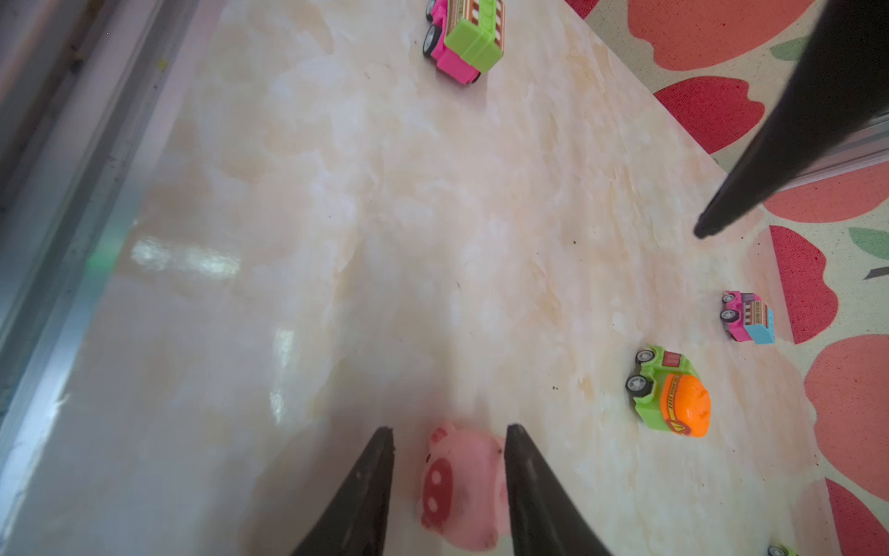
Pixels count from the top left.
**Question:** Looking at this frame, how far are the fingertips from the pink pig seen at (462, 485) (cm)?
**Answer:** 1.4 centimeters

